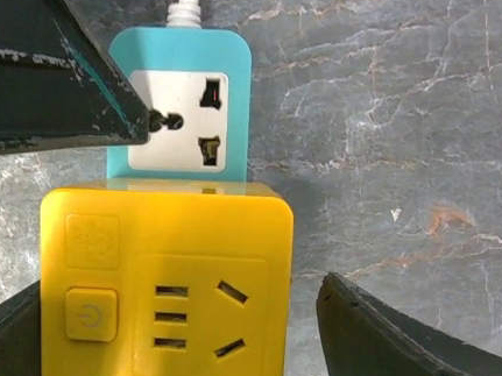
What's the z-distance of the teal power strip at [154, 49] from the camera?
[A] 16.9 cm
[B] 3.3 cm
[C] 5.7 cm
[D] 9.9 cm
[A]
Could you work out how far sideways the hand needs to shift to line up with the teal power strip at [154, 49]? (in cm)
1.3 cm to the left
